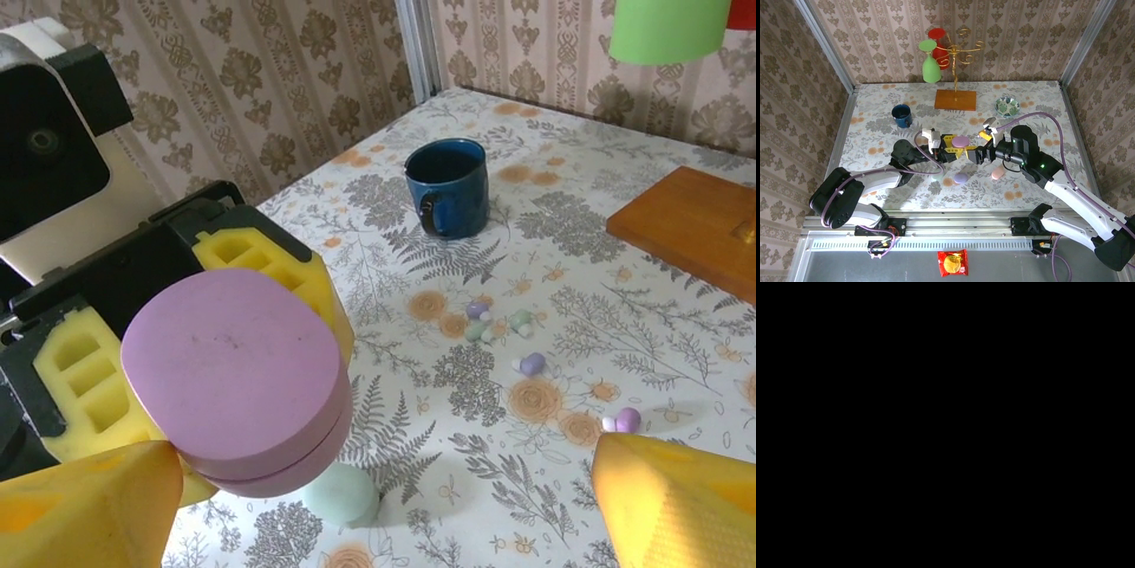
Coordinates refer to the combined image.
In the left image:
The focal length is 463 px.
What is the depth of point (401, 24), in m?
0.803
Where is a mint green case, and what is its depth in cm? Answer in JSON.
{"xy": [340, 495], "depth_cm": 33.7}
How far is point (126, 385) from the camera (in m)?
0.114
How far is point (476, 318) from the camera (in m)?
0.444
